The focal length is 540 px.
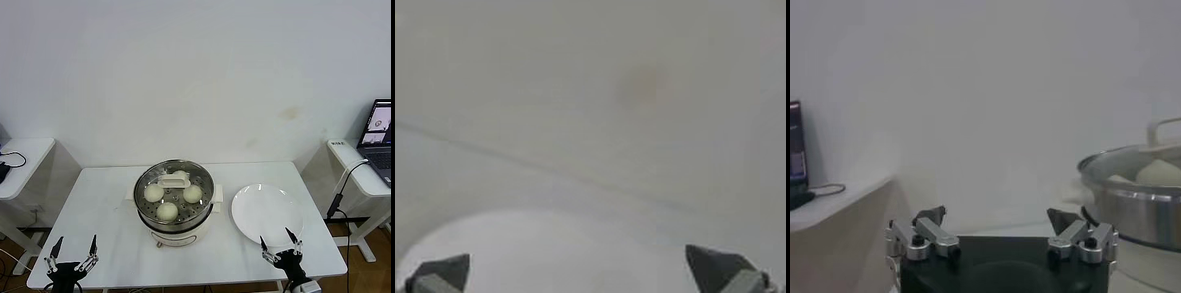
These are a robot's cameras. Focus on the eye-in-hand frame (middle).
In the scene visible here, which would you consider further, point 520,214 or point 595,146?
point 595,146

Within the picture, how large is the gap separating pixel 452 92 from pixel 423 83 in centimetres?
4.2

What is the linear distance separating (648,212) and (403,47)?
38.8 cm

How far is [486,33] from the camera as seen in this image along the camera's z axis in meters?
0.687

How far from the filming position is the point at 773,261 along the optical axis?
0.628 meters

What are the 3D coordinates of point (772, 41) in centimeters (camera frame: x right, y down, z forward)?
(22.0, -12.9, 66.4)

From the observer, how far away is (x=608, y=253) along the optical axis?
511 mm

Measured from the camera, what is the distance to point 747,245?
652mm

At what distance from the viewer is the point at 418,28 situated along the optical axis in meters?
0.692

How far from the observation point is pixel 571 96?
27.50 inches

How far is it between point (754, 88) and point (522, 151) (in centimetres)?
30.9

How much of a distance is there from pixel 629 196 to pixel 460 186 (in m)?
0.226

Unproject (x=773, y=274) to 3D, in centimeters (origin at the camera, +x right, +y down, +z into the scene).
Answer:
(19.9, 13.9, 59.7)

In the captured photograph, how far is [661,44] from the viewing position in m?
0.674

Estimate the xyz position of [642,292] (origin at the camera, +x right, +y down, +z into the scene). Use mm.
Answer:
(44, 126, 467)

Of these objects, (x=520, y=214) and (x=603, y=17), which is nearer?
(x=520, y=214)

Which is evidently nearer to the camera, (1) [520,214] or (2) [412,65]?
(1) [520,214]

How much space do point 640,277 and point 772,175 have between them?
11.74 inches

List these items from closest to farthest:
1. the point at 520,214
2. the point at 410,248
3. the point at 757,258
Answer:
the point at 410,248, the point at 520,214, the point at 757,258

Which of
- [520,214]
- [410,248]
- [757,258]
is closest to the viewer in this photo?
[410,248]

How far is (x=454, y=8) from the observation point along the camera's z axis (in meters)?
0.684

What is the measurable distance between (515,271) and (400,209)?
0.141 m

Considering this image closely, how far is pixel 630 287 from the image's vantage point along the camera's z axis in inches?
18.55
